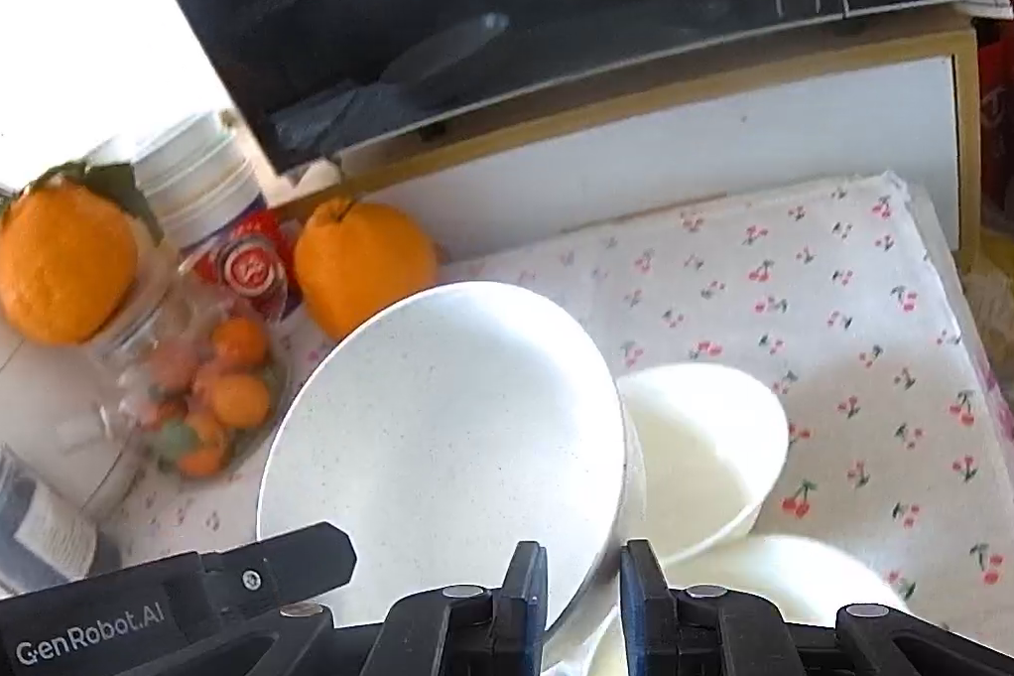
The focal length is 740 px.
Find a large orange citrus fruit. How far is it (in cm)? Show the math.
Position in the image: (362, 257)
Edge pixels: (300, 289), (415, 222)
Span in pixels = sqrt((415 - 300)^2 + (289 - 222)^2) = 133 px
Real span: about 8.5 cm
Distance = focal length * real span / span in pixels = 740 * 8.5 / 133 = 47.3 cm
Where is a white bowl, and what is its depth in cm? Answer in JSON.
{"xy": [804, 575], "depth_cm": 23.9}
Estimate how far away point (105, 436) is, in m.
0.406
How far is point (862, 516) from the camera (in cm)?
28.9
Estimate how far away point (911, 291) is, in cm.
36.0
